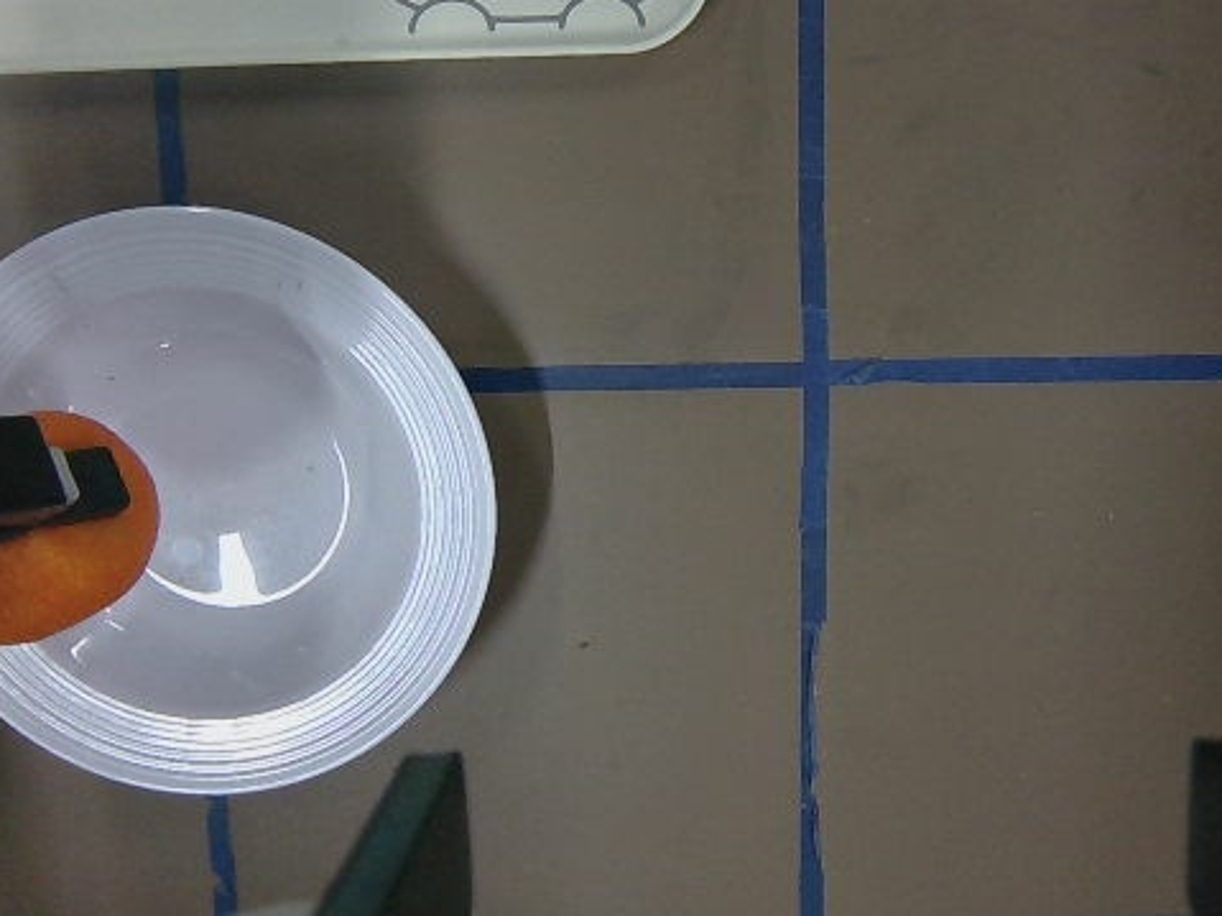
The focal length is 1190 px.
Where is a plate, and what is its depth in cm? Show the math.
Location: (299, 419)
Opposite edges: (177, 210), (237, 789)
Apparent span = sqrt((237 - 177)^2 + (789 - 210)^2) = 582 px
Actual span: about 22.3 cm
Distance = focal length * actual span / apparent span = 1190 * 22.3 / 582 = 45.6 cm
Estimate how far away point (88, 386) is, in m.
0.447
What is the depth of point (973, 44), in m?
0.446
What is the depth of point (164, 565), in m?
0.466
